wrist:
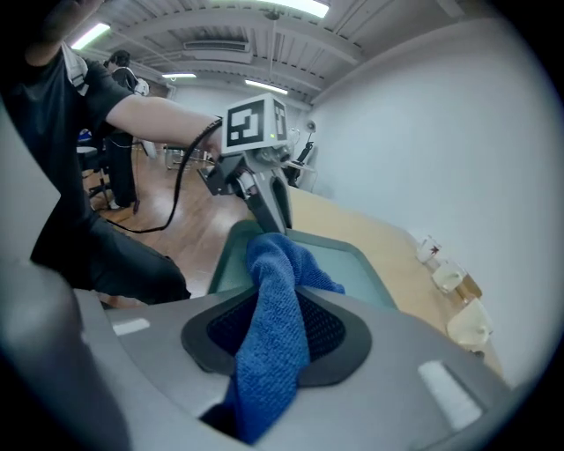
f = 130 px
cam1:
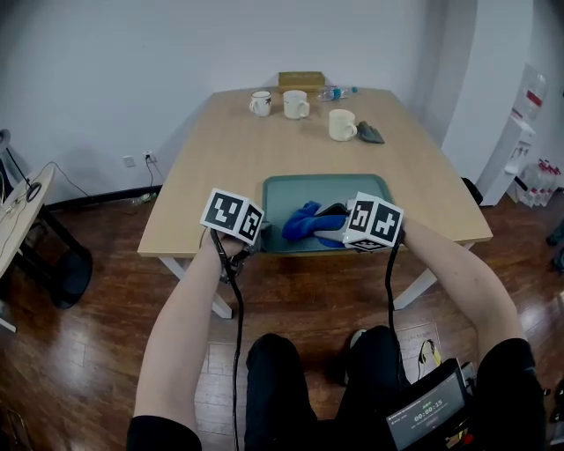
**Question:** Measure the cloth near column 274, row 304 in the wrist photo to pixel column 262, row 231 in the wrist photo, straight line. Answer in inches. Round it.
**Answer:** 5 inches

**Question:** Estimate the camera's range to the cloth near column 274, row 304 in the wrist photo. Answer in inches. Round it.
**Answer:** 3 inches

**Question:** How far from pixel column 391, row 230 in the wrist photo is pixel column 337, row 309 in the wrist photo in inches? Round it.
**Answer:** 26 inches

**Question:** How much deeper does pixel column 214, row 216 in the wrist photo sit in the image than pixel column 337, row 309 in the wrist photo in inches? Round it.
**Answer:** 50 inches

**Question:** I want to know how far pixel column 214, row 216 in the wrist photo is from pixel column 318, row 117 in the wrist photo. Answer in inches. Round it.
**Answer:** 128 inches

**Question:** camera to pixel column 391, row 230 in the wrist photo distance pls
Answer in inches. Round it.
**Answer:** 20 inches

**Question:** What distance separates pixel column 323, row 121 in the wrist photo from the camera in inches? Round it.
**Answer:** 92 inches

